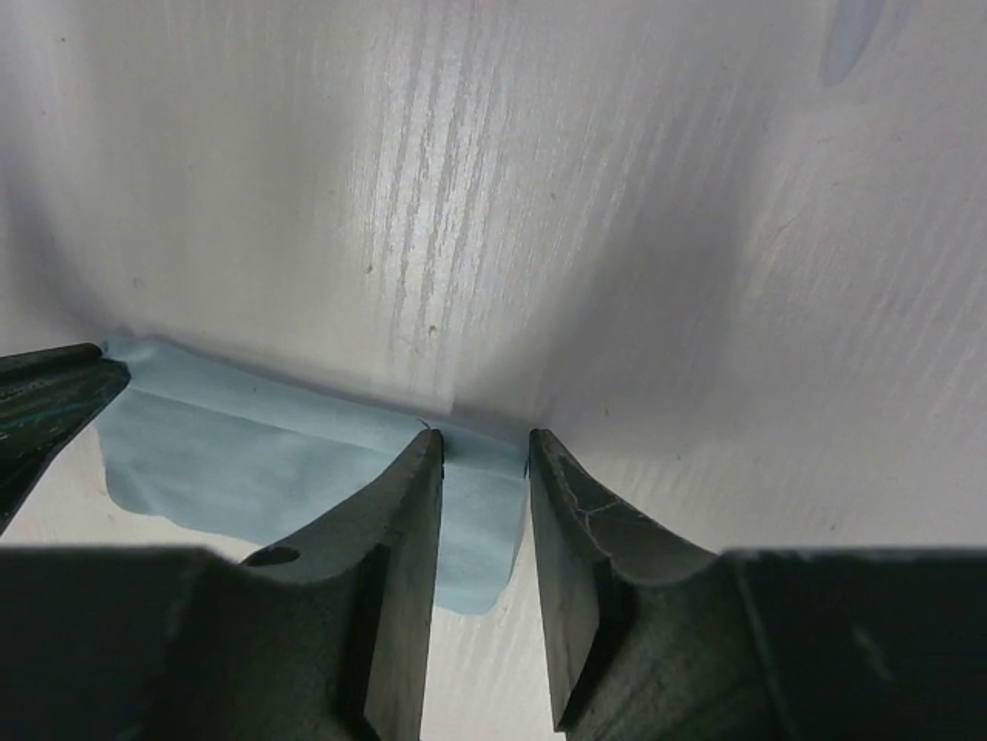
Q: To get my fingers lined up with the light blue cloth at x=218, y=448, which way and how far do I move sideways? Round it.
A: Left: 8 cm.
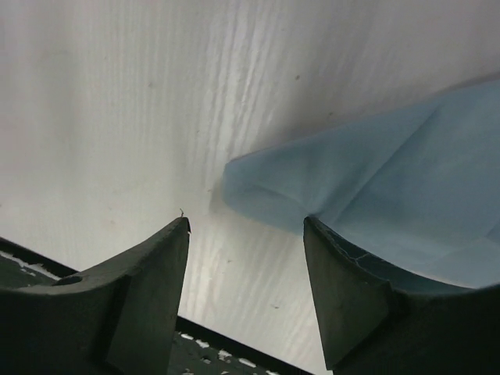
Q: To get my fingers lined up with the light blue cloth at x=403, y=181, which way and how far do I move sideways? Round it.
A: Right: 7 cm.
